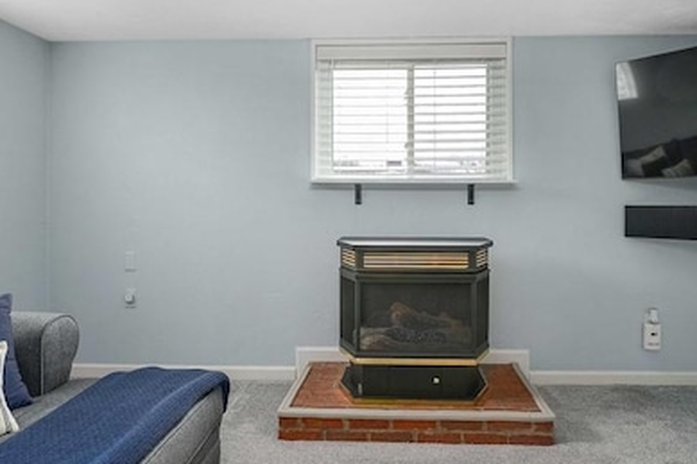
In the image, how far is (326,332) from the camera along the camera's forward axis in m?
3.35

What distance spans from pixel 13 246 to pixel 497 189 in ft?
10.1

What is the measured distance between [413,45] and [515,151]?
983 mm

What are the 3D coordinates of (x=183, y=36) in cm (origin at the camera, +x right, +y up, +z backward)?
(-109, 131, -328)

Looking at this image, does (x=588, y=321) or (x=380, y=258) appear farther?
(x=588, y=321)

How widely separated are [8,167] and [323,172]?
6.30 ft

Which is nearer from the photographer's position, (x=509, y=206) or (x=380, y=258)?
(x=380, y=258)

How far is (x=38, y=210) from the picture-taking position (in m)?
3.41

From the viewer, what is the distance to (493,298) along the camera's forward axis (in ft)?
10.5

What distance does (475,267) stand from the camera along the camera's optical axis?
8.55ft

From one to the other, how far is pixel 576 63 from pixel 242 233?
8.21 feet

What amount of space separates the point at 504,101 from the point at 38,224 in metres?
3.22

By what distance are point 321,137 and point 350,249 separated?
3.19 feet

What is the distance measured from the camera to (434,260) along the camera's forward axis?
2.60 meters

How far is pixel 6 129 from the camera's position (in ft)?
10.2

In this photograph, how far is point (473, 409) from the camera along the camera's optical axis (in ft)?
8.13

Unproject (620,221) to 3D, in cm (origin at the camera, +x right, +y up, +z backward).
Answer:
(181, 7, -310)

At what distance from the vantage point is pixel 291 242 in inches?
132

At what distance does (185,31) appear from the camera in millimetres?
3183

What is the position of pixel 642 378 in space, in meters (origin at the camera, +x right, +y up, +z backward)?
(1.93, -0.96, -3.11)
